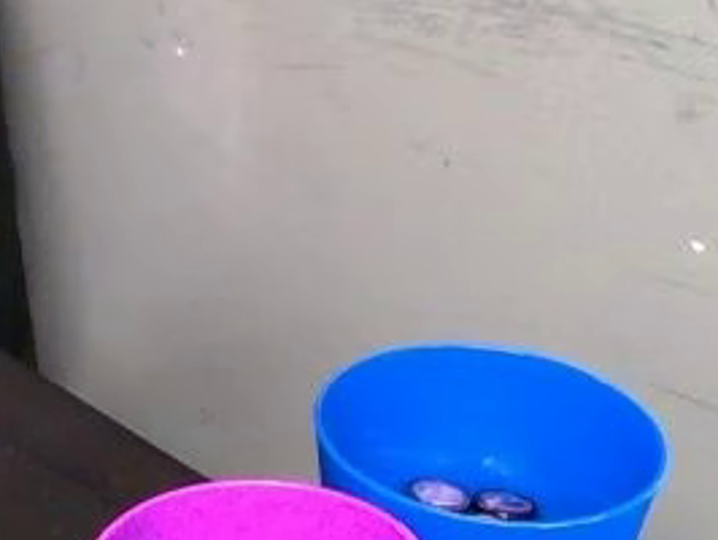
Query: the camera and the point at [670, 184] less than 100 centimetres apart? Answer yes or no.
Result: yes
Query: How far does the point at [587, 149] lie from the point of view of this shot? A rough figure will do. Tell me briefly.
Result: Approximately 61 centimetres.
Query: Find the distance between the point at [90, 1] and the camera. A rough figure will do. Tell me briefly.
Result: 85 centimetres from the camera.
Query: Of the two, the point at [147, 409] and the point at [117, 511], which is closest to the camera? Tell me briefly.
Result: The point at [117, 511], by the look of it.
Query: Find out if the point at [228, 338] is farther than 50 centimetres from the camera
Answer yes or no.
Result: yes
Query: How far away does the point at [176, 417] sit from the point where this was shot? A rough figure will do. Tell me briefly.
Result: The depth is 99 centimetres.
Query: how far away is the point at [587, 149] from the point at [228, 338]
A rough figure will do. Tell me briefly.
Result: It's about 39 centimetres.
